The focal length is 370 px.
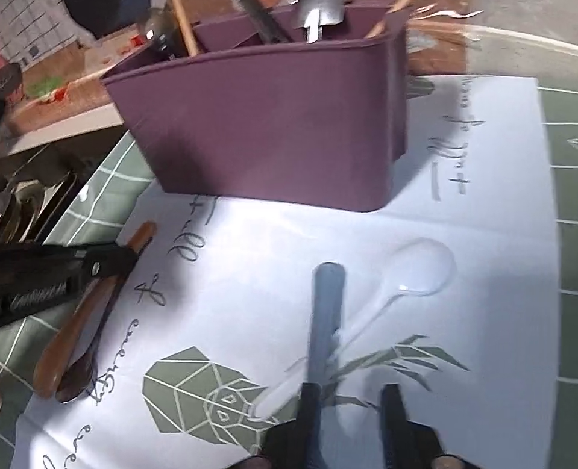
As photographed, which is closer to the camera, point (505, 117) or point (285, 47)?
point (285, 47)

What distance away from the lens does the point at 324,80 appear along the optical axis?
0.160m

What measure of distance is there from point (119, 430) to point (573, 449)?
0.756ft

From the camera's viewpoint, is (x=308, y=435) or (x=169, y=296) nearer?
(x=308, y=435)

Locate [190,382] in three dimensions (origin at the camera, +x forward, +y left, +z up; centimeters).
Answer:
(17.9, 5.4, -7.5)

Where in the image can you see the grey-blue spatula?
[325,324]

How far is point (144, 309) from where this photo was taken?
0.219m

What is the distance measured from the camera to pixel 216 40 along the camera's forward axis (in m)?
0.245

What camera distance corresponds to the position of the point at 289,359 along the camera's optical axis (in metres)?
0.174

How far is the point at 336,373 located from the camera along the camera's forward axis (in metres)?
0.162

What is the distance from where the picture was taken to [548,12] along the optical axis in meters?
0.220

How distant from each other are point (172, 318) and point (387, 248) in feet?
0.429

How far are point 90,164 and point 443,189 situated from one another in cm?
35.1

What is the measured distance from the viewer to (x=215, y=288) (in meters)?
0.214

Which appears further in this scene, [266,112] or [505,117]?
[505,117]

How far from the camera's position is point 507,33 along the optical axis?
252 mm

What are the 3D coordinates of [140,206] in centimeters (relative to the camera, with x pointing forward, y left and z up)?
(28.5, 12.0, 2.6)

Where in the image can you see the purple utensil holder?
(279, 130)

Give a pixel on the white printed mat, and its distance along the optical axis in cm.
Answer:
[502, 251], 17.7 cm

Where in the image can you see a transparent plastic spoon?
(414, 269)

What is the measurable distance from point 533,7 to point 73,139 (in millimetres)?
541
